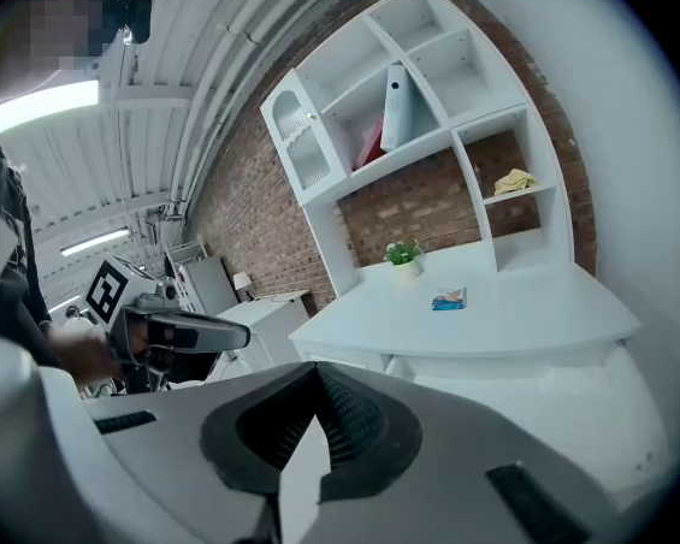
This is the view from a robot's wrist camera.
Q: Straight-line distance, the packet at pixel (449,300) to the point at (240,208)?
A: They're about 2.017 m apart.
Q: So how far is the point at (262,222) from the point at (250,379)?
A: About 1.755 m, straight-line.
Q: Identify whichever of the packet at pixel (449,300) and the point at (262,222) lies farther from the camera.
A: The more distant is the point at (262,222).
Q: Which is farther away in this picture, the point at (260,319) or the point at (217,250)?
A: The point at (217,250), by depth.
